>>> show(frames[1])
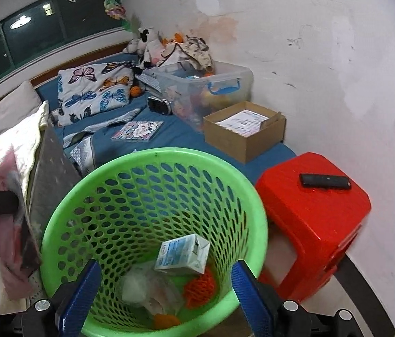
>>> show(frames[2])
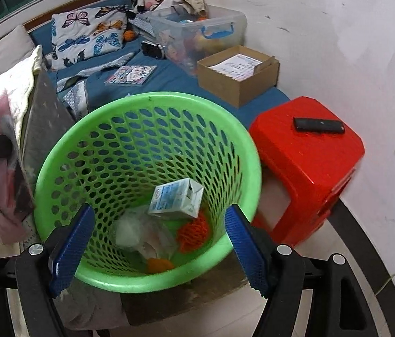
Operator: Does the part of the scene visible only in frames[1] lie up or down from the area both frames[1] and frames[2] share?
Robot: Up.
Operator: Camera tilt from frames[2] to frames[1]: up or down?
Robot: Up.
